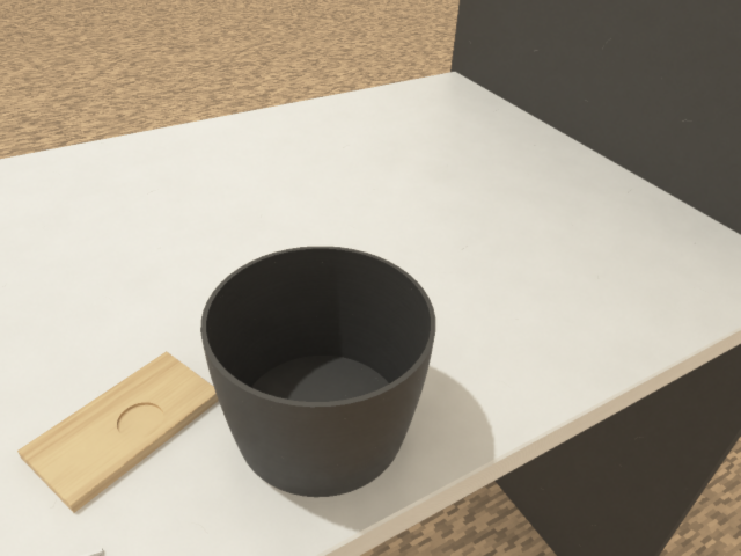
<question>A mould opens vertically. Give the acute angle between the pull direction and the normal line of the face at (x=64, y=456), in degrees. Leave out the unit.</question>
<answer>0</answer>
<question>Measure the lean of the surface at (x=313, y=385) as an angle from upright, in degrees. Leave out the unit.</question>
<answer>90</answer>
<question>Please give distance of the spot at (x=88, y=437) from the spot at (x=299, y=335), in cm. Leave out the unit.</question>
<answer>17</answer>
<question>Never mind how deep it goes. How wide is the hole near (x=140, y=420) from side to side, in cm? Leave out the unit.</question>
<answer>3</answer>
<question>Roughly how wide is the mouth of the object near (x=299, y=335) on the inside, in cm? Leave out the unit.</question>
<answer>15</answer>
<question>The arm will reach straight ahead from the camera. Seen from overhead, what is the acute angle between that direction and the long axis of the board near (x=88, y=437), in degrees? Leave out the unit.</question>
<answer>36</answer>
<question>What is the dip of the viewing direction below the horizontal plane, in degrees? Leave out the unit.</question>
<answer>39</answer>
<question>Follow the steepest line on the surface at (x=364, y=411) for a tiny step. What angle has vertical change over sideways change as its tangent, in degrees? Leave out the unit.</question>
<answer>88</answer>
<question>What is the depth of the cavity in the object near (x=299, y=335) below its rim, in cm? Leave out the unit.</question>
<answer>10</answer>
